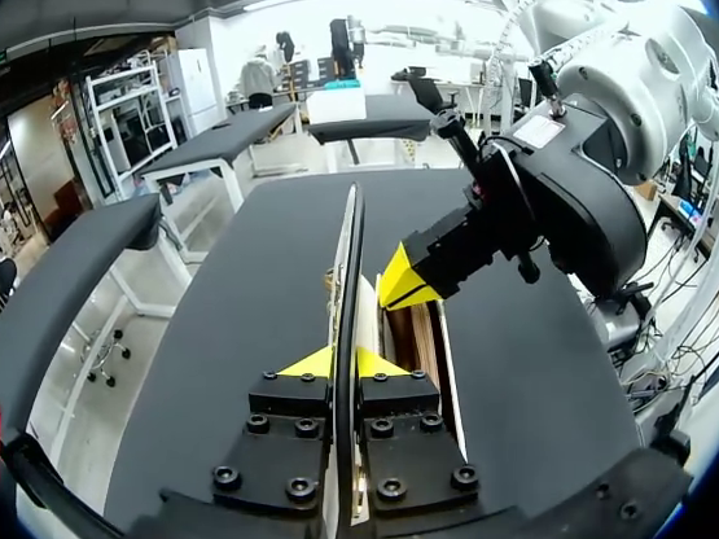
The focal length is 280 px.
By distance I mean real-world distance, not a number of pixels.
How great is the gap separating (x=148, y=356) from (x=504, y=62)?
299.4 centimetres

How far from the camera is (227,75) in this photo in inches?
155.04

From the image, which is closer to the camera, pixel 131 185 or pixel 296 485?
pixel 296 485

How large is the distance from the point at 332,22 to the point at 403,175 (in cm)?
426.2

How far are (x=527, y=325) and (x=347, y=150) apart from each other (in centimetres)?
146.6

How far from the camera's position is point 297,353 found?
1.136 ft

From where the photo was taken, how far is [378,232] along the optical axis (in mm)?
535

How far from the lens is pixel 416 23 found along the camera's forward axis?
952mm

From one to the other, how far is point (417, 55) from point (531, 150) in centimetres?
529.0

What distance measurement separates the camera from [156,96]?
2439mm

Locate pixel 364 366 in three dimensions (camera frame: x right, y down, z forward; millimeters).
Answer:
(2, 37, 100)

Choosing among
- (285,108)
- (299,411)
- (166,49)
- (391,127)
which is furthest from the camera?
(166,49)

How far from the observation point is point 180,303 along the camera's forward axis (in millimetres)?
419

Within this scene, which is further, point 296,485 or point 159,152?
point 159,152

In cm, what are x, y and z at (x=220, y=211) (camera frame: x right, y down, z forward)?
(-131.1, -53.5, 232.4)

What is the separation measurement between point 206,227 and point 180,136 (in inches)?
90.92

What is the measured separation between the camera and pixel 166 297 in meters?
1.482

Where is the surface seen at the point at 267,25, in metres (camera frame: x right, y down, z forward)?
(-1.716, -4.721, 3.504)

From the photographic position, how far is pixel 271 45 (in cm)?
381.4

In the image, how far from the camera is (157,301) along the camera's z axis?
1.458 m

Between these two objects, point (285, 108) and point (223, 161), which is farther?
point (285, 108)

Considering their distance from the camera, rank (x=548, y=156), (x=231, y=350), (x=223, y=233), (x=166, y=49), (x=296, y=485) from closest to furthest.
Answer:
1. (x=296, y=485)
2. (x=548, y=156)
3. (x=231, y=350)
4. (x=223, y=233)
5. (x=166, y=49)

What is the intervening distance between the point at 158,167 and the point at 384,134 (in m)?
1.335
